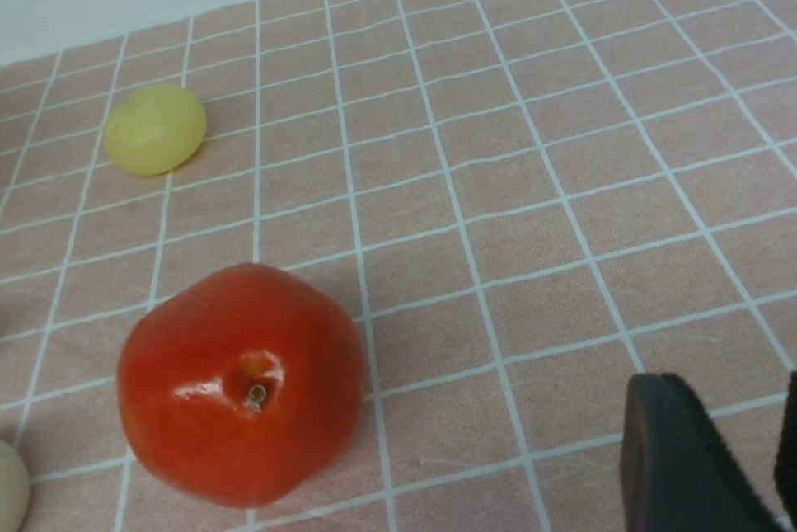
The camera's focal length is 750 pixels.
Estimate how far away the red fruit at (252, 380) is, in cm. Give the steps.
Real size: about 7.6 cm
Endpoints: (136, 456), (349, 318)
Size in pixels = sqrt((349 - 136)^2 + (456 - 318)^2) = 254 px
Depth = focal length * real size / size in pixels = 750 * 7.6 / 254 = 22.4 cm
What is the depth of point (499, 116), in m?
0.388
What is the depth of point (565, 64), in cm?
40.8
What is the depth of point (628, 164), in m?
0.345
